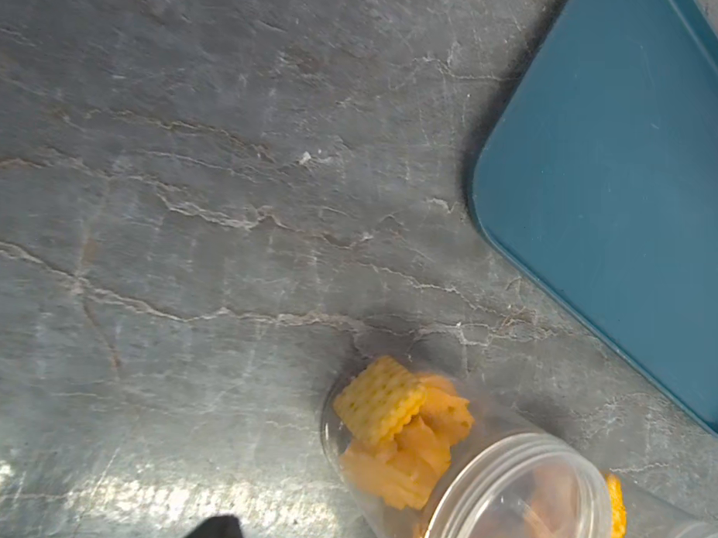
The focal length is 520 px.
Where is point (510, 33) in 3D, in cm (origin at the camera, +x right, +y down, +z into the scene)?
(8.3, -12.1, 27.2)

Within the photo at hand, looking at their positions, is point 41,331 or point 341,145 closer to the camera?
point 41,331

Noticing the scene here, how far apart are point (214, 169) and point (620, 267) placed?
0.24 meters

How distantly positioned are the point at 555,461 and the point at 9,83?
0.716 feet

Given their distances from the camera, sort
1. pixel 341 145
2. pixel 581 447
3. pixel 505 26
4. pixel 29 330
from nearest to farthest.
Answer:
pixel 29 330 → pixel 341 145 → pixel 505 26 → pixel 581 447

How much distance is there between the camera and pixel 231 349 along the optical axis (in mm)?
241

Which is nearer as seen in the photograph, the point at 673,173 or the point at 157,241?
the point at 157,241

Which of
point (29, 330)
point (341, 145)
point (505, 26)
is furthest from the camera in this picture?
point (505, 26)

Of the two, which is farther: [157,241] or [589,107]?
[589,107]

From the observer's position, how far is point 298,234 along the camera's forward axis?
245mm

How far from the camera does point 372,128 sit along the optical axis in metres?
0.25

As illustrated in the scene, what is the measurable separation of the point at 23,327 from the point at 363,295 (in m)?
0.12

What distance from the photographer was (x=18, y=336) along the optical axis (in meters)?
0.22

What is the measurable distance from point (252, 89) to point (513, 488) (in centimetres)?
18.0

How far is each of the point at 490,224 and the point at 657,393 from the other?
0.18 m

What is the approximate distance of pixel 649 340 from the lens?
1.043 ft

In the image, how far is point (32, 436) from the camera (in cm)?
22.2

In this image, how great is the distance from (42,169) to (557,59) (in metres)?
0.24

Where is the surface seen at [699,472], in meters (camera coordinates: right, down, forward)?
(0.254, 0.145, 0.348)

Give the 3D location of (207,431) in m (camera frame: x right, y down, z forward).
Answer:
(-0.058, 0.063, 0.240)

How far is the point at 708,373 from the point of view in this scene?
0.34 metres

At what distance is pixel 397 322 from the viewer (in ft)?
0.86

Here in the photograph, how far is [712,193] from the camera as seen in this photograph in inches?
13.05
